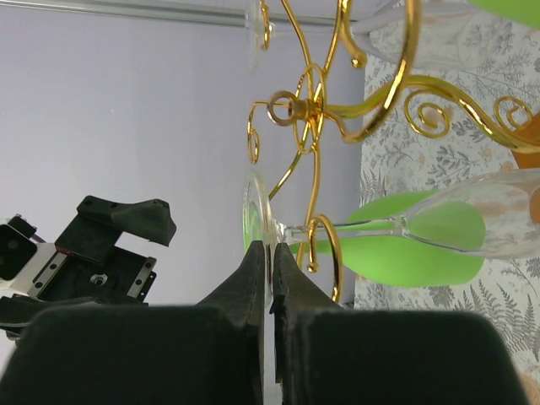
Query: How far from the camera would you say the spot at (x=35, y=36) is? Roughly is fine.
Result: The camera is 678 mm from the spot at (x=35, y=36).
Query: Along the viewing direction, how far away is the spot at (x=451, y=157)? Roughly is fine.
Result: About 519 mm.
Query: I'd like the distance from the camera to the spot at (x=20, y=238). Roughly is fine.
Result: Approximately 303 mm.
